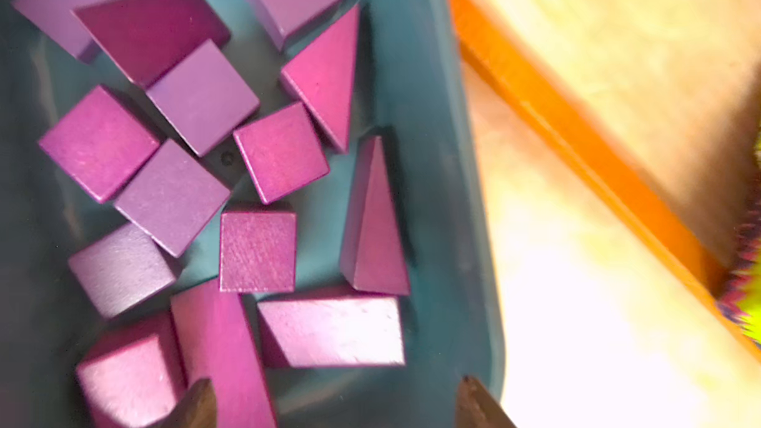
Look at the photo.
Would a small pan to the left move the bricks closer to the edge of the picture?
a. no
b. yes
-> a
After mirroring the image top-to-bottom, on which side of the gripper, right or left, would the bricks sit?
a. right
b. left
-> b
